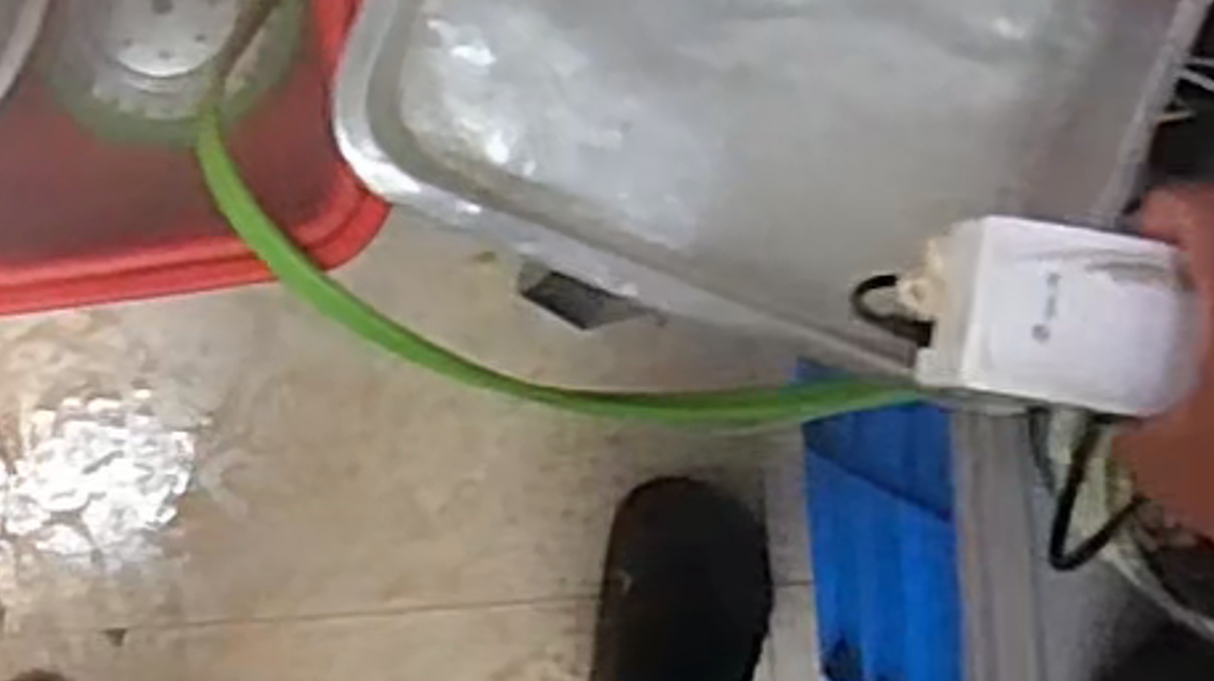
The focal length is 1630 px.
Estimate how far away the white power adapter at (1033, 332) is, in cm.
55.1
